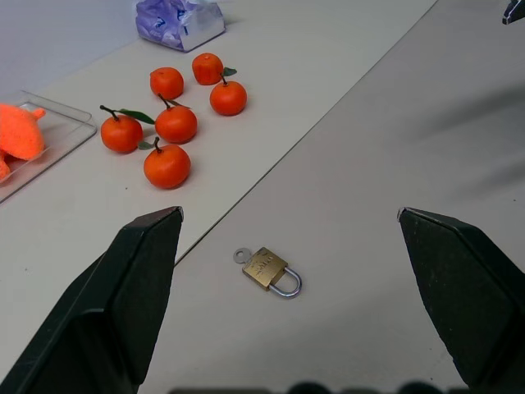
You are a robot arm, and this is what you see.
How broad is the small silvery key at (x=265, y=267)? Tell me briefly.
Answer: It's about 23mm across.
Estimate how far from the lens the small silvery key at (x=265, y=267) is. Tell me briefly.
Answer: Around 221mm.
